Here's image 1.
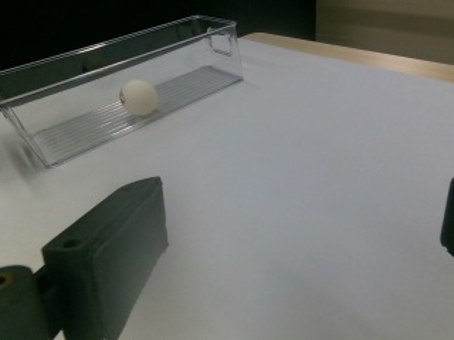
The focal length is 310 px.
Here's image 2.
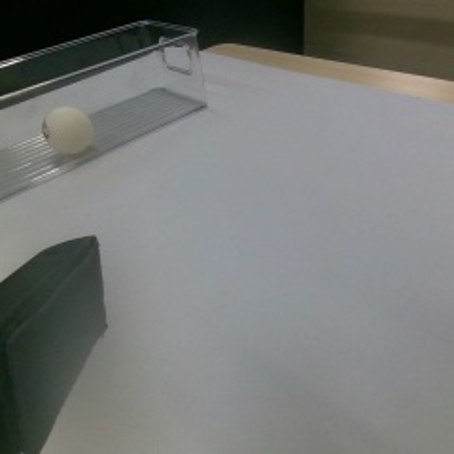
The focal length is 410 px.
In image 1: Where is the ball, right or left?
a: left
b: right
a
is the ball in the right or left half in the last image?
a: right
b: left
b
